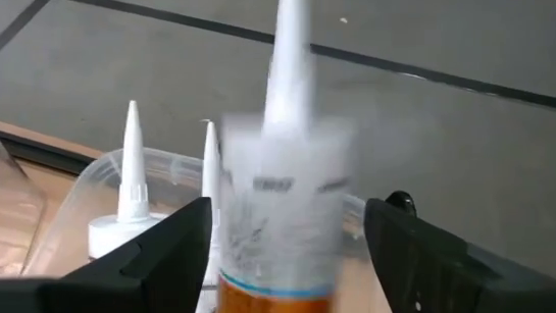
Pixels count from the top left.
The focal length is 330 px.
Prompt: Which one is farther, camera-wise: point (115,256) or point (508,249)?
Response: Of the two, point (115,256) and point (508,249), the farther is point (508,249).

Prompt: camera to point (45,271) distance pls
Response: Point (45,271) is at a depth of 1.0 ft.

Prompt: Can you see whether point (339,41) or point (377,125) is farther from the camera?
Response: Between point (339,41) and point (377,125), the more distant from the lens is point (339,41).

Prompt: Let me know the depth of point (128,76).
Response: Seen from the camera, point (128,76) lies at a depth of 4.9 ft.

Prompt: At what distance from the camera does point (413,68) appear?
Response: From where the picture was taken, point (413,68) is about 5.4 ft away.

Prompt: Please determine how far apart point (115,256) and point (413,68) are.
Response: The Euclidean distance from point (115,256) to point (413,68) measures 5.8 ft.

